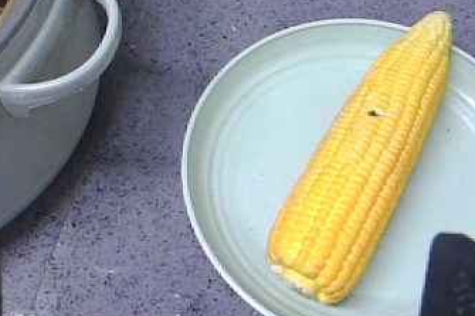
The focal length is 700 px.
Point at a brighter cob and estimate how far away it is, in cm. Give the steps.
Location: (336, 213)
Endpoints: (329, 130), (410, 170)
Size in pixels = sqrt((410 - 329)^2 + (170 - 130)^2) = 90 px
True size ≈ 4.5 cm
Distance = focal length * true size / size in pixels = 700 * 4.5 / 90 = 35.0 cm
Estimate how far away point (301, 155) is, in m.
0.406
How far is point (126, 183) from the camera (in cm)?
40.6
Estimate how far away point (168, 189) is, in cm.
40.4
